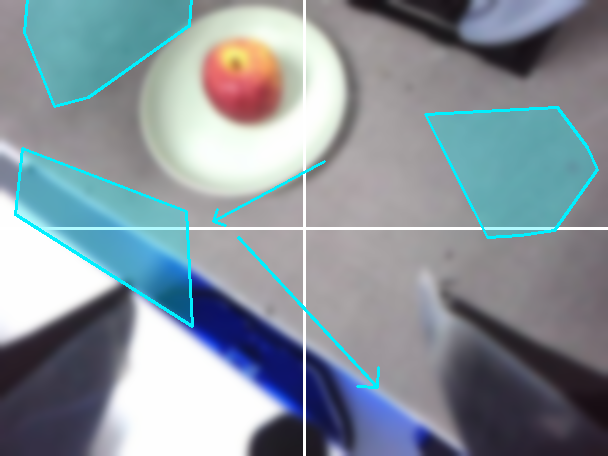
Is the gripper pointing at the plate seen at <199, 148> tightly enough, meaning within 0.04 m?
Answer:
no
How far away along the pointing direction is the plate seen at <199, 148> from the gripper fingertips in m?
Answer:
The plate seen at <199, 148> is 0.335 m ahead.
